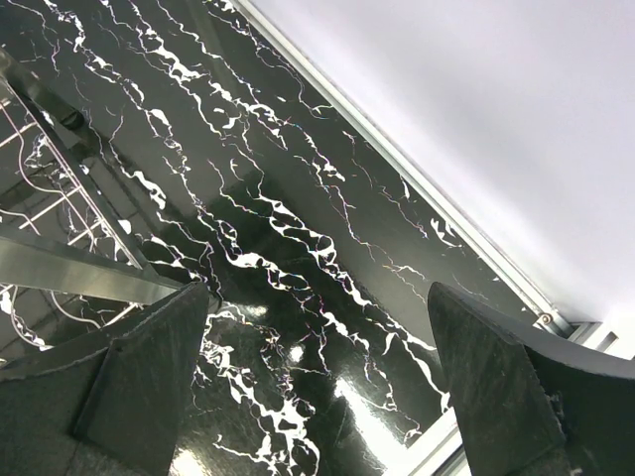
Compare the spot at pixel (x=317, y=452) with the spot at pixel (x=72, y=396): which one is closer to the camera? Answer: spot at pixel (x=72, y=396)
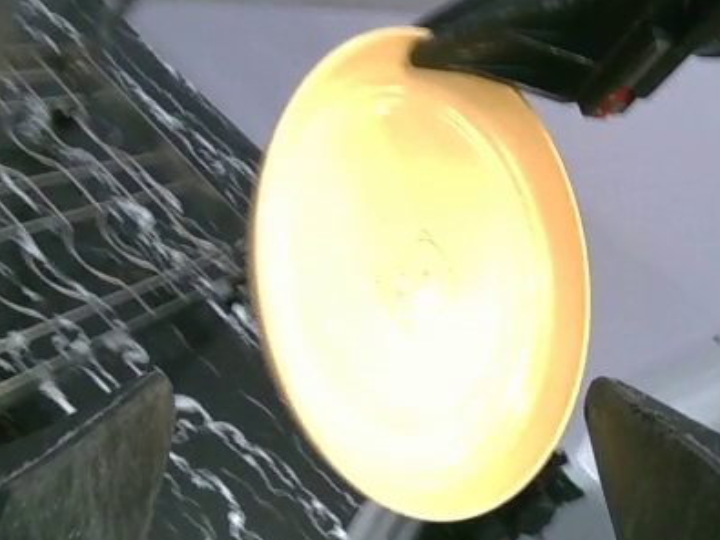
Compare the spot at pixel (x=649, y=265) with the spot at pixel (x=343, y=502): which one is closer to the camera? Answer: spot at pixel (x=343, y=502)
